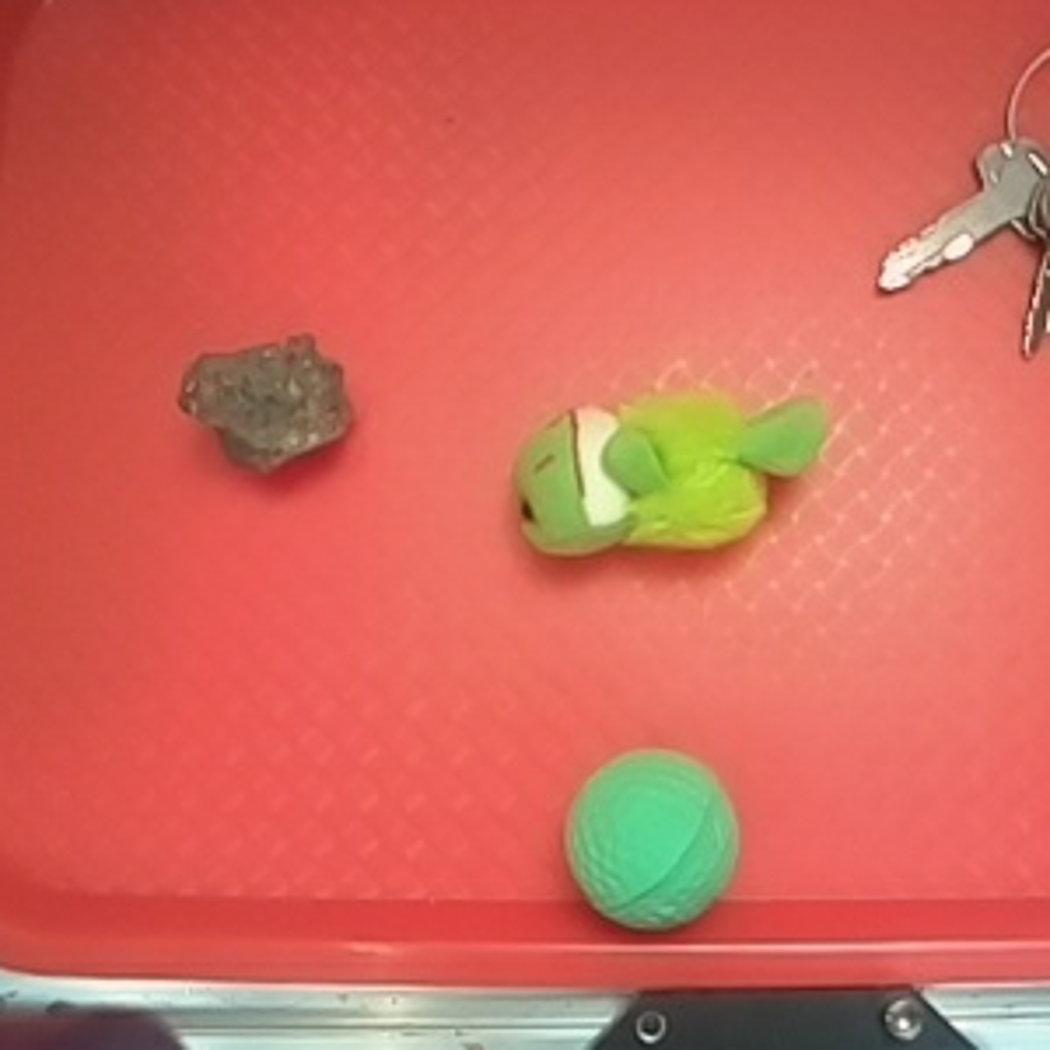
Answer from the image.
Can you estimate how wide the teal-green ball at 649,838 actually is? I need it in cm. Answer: 3.9 cm
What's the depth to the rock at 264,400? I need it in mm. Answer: 273 mm
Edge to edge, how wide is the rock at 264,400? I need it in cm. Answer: 3.7 cm
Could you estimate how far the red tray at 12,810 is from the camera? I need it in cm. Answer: 28.0 cm
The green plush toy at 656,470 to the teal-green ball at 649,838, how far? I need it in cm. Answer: 8.2 cm
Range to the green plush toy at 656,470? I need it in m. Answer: 0.263 m
